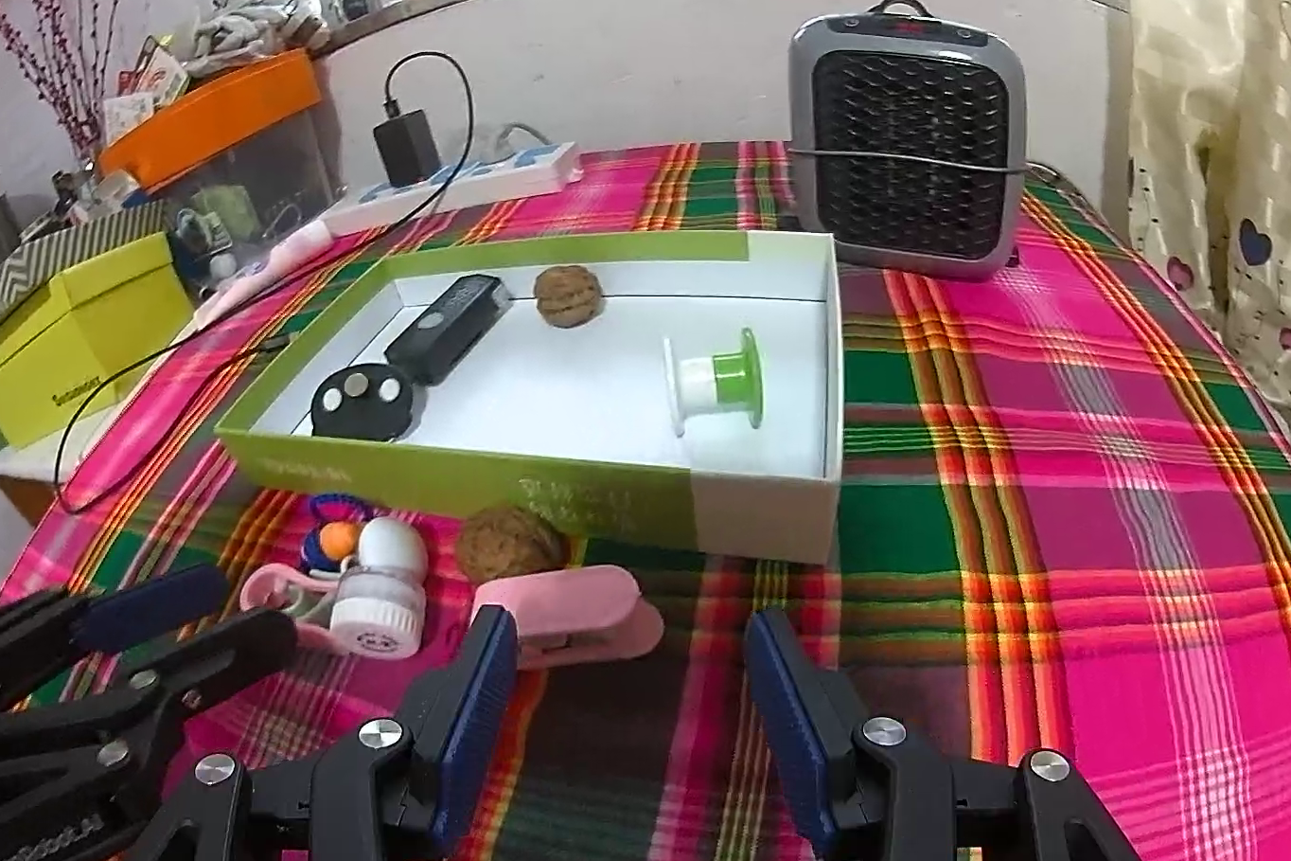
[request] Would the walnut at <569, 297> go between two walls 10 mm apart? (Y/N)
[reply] N
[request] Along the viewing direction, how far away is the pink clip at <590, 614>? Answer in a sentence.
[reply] I'd say 134 mm.
